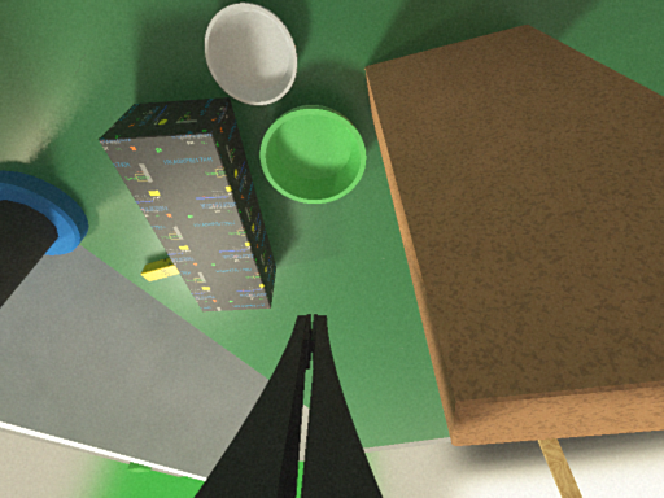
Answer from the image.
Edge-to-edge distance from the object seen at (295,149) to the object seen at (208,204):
1.8 cm
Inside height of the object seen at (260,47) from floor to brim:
1.3 cm
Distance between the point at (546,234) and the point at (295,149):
21.7 cm
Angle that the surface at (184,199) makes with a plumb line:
90°
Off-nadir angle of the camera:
45°
